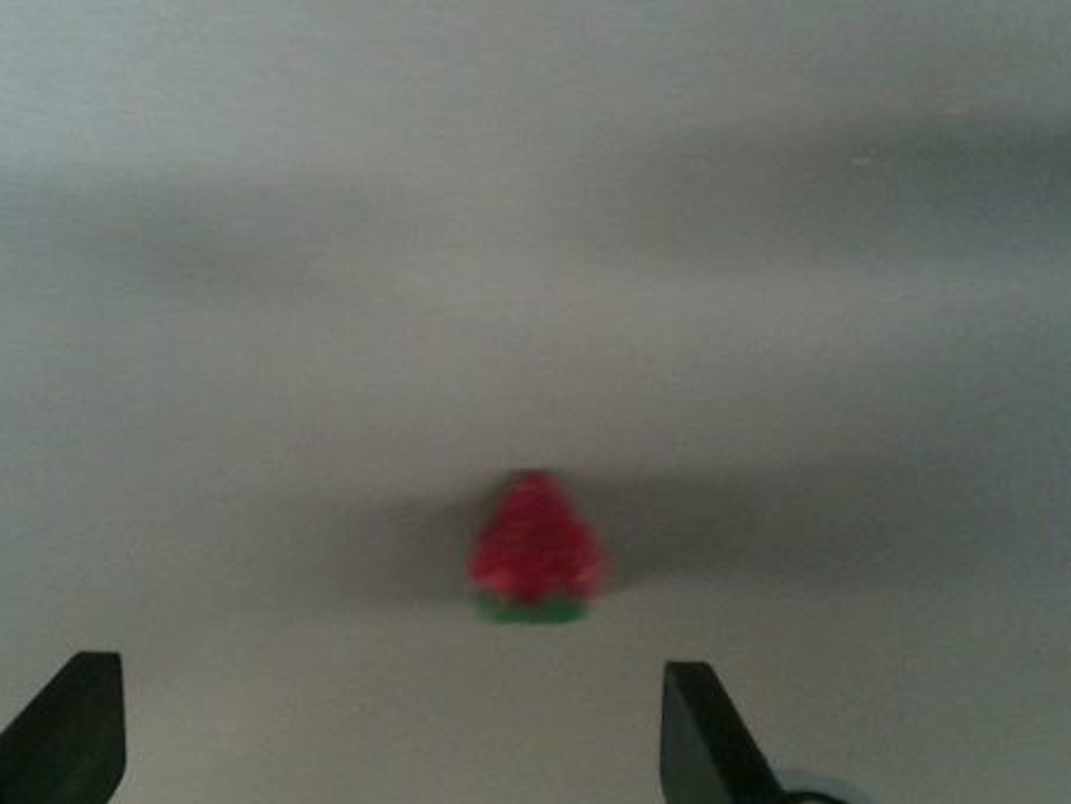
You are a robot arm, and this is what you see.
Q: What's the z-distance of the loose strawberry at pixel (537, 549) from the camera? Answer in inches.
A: around 9 inches
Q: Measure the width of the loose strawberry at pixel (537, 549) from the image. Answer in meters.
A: around 0.03 meters
